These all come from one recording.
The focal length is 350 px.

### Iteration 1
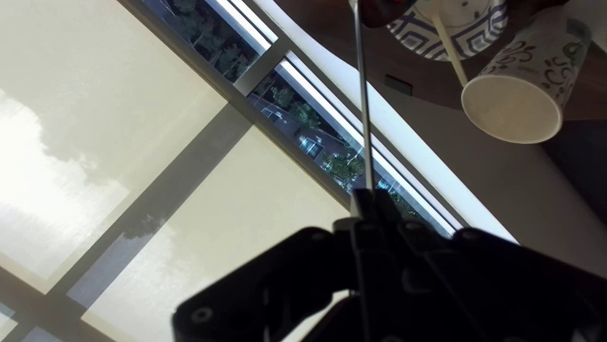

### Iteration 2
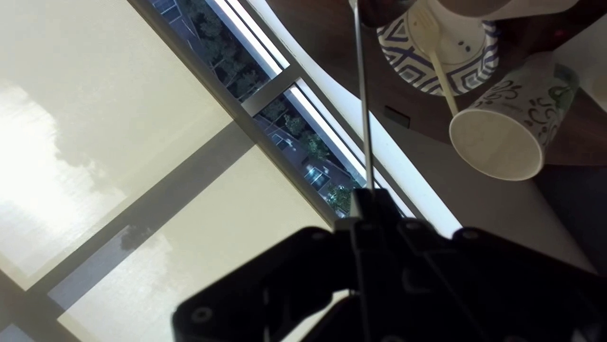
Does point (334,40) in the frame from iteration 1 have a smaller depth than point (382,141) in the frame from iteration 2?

Yes

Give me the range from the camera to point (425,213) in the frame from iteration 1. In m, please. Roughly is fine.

1.30

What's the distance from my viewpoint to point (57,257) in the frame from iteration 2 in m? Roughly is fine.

0.74

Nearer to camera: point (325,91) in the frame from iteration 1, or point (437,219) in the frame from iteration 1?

point (325,91) in the frame from iteration 1

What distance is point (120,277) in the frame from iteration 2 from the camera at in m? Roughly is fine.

0.77

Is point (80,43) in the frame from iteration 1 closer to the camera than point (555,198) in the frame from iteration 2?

Yes

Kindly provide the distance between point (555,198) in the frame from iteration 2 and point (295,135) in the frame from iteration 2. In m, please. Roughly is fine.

0.89

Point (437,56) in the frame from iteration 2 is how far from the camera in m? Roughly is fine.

0.43

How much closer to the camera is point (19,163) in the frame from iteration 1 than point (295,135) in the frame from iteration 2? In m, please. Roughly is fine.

0.41

